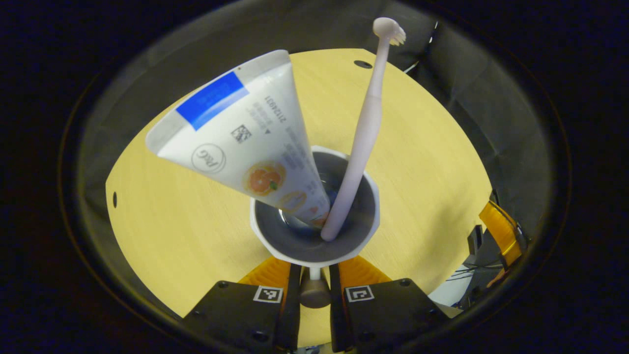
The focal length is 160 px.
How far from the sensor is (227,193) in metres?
0.193

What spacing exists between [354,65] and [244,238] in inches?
18.01

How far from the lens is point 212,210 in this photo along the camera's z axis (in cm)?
19.0

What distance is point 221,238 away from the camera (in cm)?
18.0

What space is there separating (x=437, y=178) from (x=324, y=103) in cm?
25.2

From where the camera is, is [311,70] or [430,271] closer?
[430,271]

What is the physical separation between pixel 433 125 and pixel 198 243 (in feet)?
1.569

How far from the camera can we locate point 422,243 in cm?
19.3

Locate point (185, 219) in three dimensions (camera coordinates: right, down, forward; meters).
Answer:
(-0.206, 0.069, 0.181)

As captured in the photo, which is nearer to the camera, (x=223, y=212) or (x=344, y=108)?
(x=223, y=212)

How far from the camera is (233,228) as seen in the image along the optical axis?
0.599 feet

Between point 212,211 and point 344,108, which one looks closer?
point 212,211

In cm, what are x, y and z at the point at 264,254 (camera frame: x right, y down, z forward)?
(-6.4, 10.9, 17.5)

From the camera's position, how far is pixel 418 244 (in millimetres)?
193

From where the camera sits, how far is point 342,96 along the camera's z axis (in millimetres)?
254

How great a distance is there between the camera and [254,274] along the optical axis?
0.078 meters

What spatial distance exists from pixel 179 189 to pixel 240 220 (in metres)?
0.135
